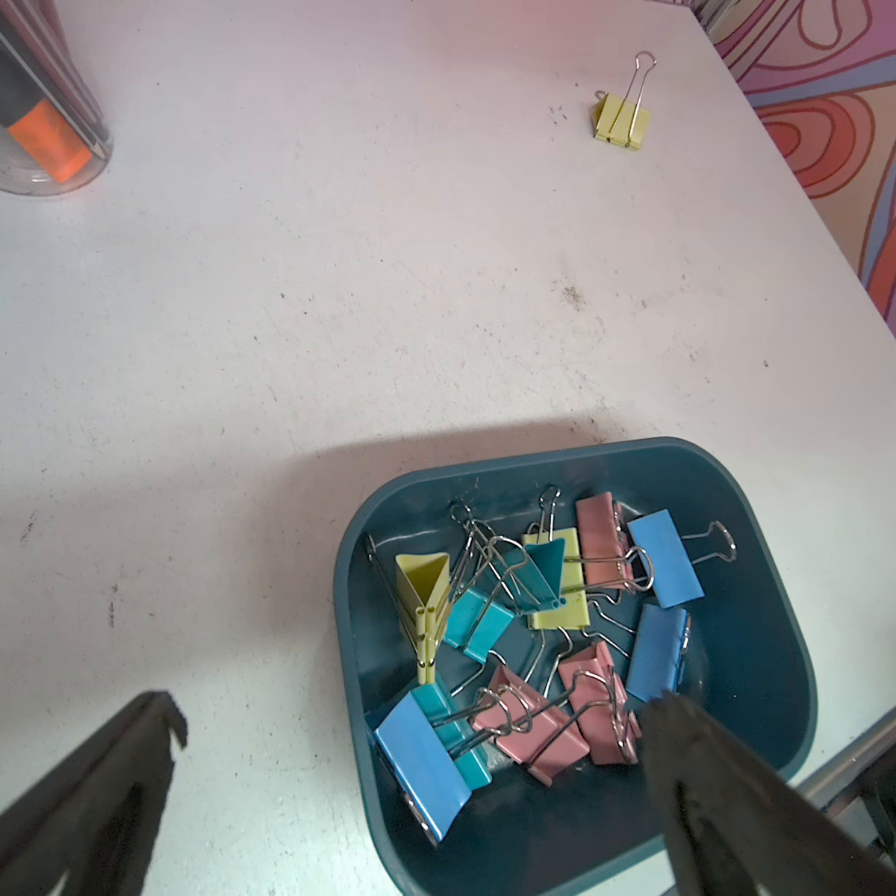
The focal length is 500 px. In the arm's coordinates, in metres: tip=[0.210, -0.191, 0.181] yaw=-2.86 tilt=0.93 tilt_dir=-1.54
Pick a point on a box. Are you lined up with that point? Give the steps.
Box: pixel (773, 621)
Going straight down, the gripper lands at: (298, 698)
Offset right in the picture ≈ 0.251 m
Offset up in the picture ≈ 0.034 m
Picture right, in the arm's axes = (cos(yaw), sin(yaw)) = (cos(-2.86), sin(-2.86)) = (-0.961, -0.278)
Picture up, in the arm's axes = (-sin(yaw), cos(yaw)) = (0.278, -0.961)
Move = offset right × picture right + offset up × picture up = 0.251 × (-0.961, -0.278) + 0.034 × (0.278, -0.961) = (-0.232, -0.102) m
Goal = tip + move = (0.210, -0.191) + (-0.232, -0.102) = (-0.022, -0.293) m
Distance to move = √((-0.232)² + (-0.102)²) = 0.253 m
Lined up (within 0.02 m)? 0.253 ≥ 0.02, so no
